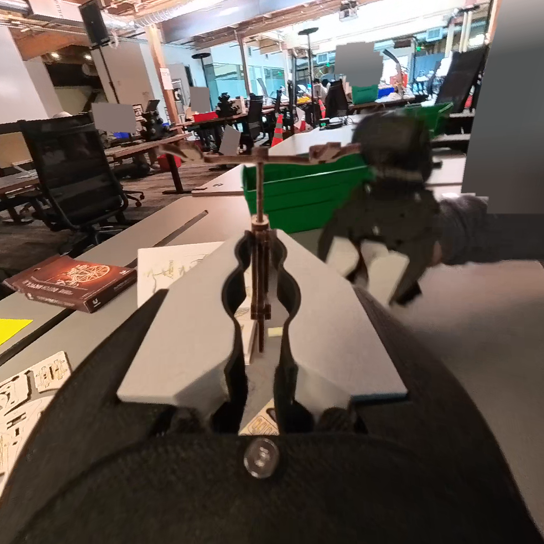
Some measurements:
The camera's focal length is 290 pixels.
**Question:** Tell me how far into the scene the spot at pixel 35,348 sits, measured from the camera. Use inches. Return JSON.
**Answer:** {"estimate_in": 13.6}

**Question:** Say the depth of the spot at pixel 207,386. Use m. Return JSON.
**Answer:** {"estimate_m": 0.067}

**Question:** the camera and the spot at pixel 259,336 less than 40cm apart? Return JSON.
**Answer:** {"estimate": true}

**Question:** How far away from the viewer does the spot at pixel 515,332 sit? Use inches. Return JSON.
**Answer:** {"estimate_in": 10.8}

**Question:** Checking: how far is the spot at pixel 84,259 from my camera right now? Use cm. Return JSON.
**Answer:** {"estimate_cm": 56.0}

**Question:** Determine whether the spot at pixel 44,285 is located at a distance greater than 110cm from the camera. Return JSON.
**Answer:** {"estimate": false}

